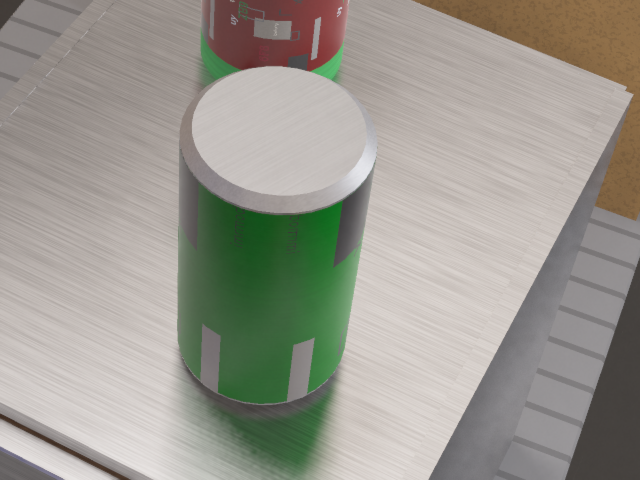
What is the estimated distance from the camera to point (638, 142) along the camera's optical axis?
3.283ft

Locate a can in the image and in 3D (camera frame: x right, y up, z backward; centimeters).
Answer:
(270, 230), at (-1.6, 0.3, -48.1)

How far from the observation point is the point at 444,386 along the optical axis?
57.9cm

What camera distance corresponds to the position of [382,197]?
0.638m

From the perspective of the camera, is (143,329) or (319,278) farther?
(143,329)

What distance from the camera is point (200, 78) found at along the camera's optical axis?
2.208 ft

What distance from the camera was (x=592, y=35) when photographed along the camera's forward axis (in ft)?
3.120

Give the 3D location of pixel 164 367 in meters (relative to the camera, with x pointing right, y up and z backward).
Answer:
(-0.060, -0.049, -0.574)

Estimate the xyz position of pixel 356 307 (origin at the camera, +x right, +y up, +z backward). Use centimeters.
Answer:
(1.5, -2.7, -60.0)

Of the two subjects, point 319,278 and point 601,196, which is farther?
point 601,196

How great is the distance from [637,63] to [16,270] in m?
0.498

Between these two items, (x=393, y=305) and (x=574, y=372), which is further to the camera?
(x=574, y=372)

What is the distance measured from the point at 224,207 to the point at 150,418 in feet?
0.384

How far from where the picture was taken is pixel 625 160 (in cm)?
101.7

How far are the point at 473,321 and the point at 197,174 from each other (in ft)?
0.545

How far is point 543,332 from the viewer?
2.591 ft

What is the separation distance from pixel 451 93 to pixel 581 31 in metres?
0.300

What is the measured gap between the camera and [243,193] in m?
0.474
